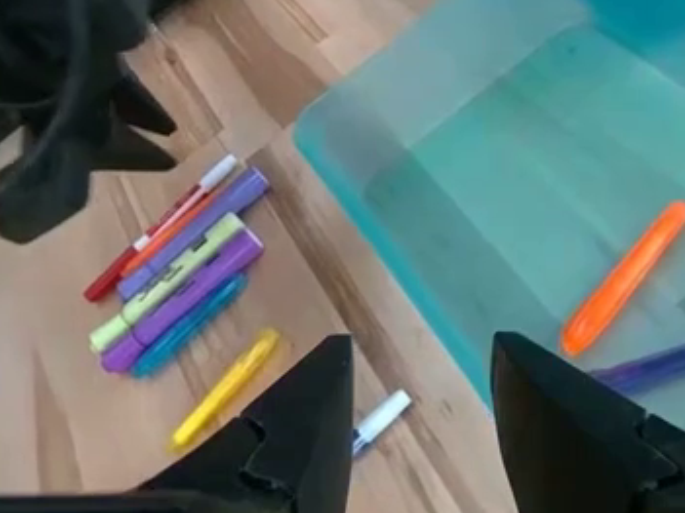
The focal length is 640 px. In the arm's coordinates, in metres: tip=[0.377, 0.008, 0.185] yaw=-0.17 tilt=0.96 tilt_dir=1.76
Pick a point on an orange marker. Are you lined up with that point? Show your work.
Orange marker: at (598, 311)
Going straight down, the gripper lands at: (604, 503)
Gap right in the picture: about 0.013 m
Gap up in the picture: about 0.079 m
Picture right, in the arm's axes = (cos(yaw), sin(yaw)) = (cos(-0.17), sin(-0.17)) = (0.986, -0.169)
Picture up, in the arm's axes = (-sin(yaw), cos(yaw)) = (0.169, 0.986)
Move = gap right * picture right + gap up * picture up = 0.013 * (0.986, -0.169) + 0.079 * (0.169, 0.986) = (0.026, 0.076) m
New position = tip + move = (0.377, 0.008) + (0.026, 0.076) = (0.403, 0.084) m
Distance to move = sqrt(0.026^2 + 0.076^2) = 0.080 m
Lined up (within 0.02 m)? 0.080 >= 0.02, so no
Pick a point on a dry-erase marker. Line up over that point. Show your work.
Dry-erase marker: at (250, 359)
Going straight down, the gripper lands at: (604, 503)
Gap right in the picture: about -0.169 m
Gap up in the picture: about 0.082 m
Picture right, in the arm's axes = (cos(yaw), sin(yaw)) = (cos(-0.17), sin(-0.17)) = (0.986, -0.169)
Picture up, in the arm's axes = (-sin(yaw), cos(yaw)) = (0.169, 0.986)
Move = gap right * picture right + gap up * picture up = -0.169 * (0.986, -0.169) + 0.082 * (0.169, 0.986) = (-0.153, 0.109) m
New position = tip + move = (0.377, 0.008) + (-0.153, 0.109) = (0.224, 0.117) m
Distance to move = sqrt((-0.153)^2 + 0.109^2) = 0.188 m
Already lined up (within 0.02 m)? 0.188 >= 0.02, so no
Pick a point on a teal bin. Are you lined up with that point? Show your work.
Teal bin: at (588, 94)
Going straight down, the gripper lands at: (604, 503)
Gap right in the picture: about 0.028 m (measured in the arm's xy plane; from this camera angle, the point appears left of the landing spot)
Gap up in the picture: about 0.207 m
Picture right, in the arm's axes = (cos(yaw), sin(yaw)) = (cos(-0.17), sin(-0.17)) = (0.986, -0.169)
Picture up, in the arm's axes = (-sin(yaw), cos(yaw)) = (0.169, 0.986)
Move = gap right * picture right + gap up * picture up = 0.028 * (0.986, -0.169) + 0.207 * (0.169, 0.986) = (0.063, 0.199) m
New position = tip + move = (0.377, 0.008) + (0.063, 0.199) = (0.440, 0.207) m
Distance to move = sqrt(0.063^2 + 0.199^2) = 0.209 m
Lined up (within 0.02 m)? 0.209 >= 0.02, so no
